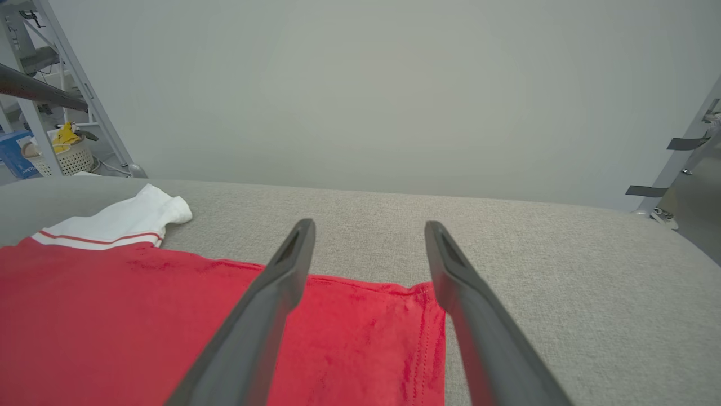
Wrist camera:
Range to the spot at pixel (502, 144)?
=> Roughly 48.4 cm.
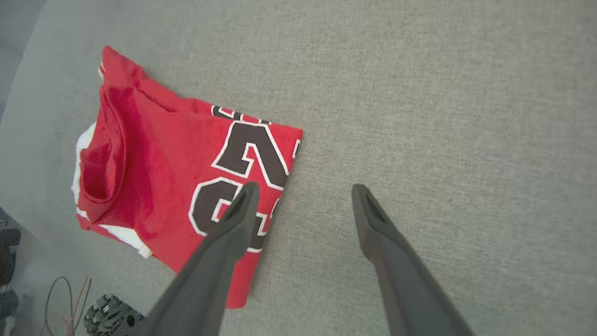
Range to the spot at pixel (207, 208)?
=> Roughly 16.3 cm.
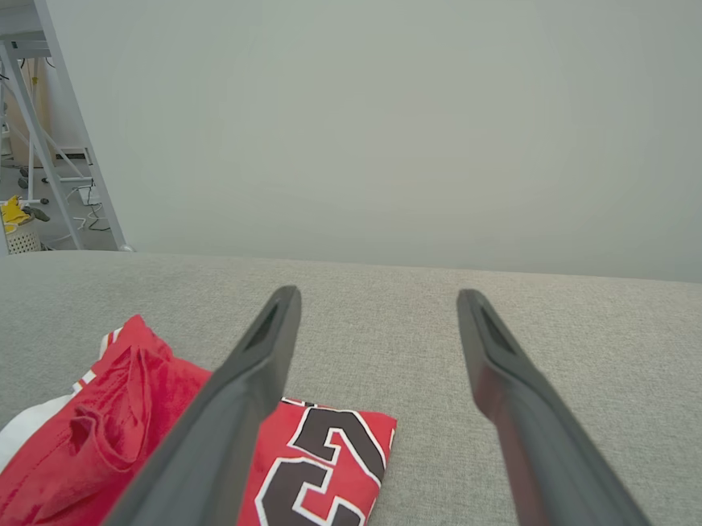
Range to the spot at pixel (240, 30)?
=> Roughly 60.3 cm.
